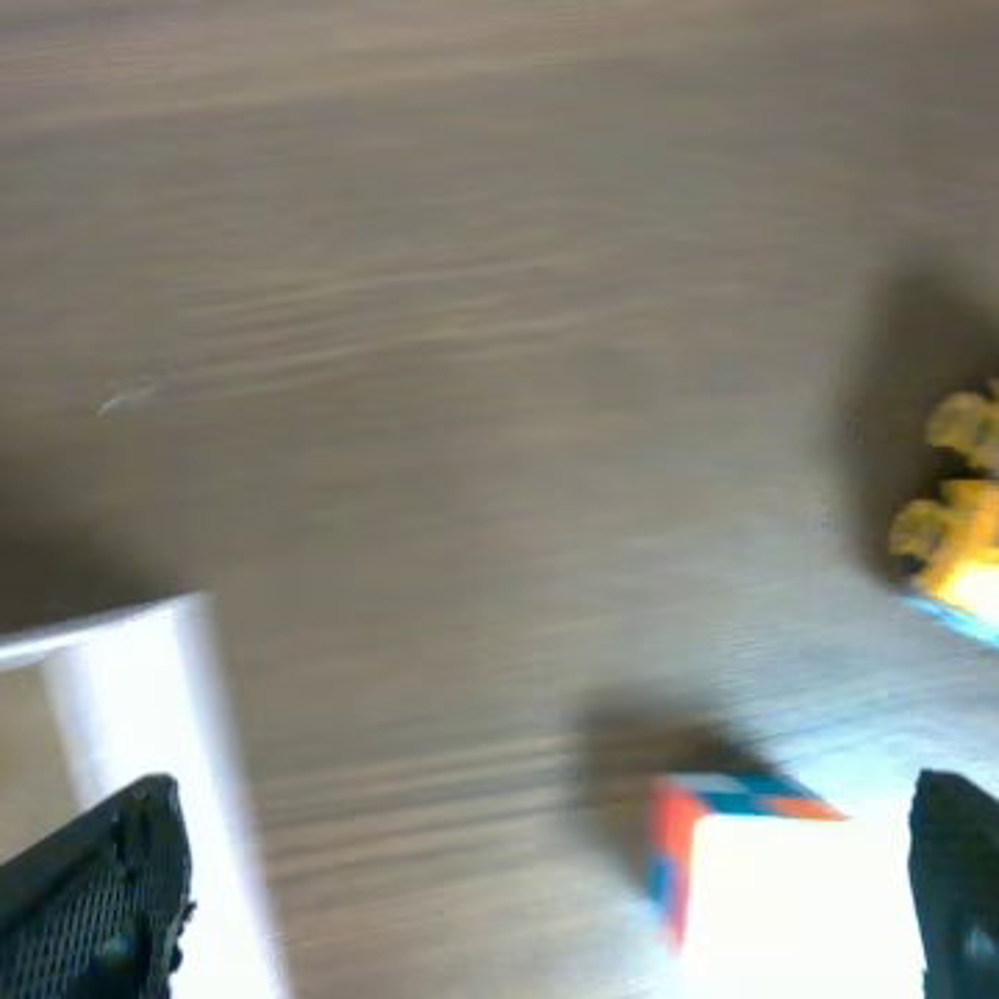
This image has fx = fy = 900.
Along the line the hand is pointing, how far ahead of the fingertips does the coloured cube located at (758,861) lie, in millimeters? The coloured cube located at (758,861): 140 mm.
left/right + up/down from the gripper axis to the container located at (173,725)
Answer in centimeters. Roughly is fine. You'd move 12 cm left and 13 cm down.
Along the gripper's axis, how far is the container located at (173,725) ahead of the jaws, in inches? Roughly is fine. I'd say 7 in.
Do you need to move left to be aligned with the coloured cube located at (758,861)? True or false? false
